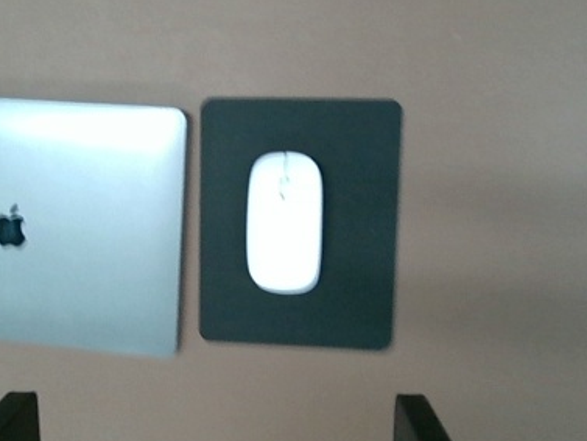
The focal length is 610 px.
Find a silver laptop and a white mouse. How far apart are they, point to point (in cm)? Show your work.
Silver laptop: at (16, 220), depth ≈ 52.0 cm
White mouse: at (285, 178), depth ≈ 48.8 cm
Difference across the image ≈ 23.3 cm
Depth difference = 52.0 - 48.8 = 3.2 cm
Total distance = √(difference across the image² + depth difference²) = √(23.3² + 3.2²) = 23.5 cm
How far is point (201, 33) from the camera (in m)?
0.492
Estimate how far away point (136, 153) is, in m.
0.500
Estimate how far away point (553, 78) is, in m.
0.467
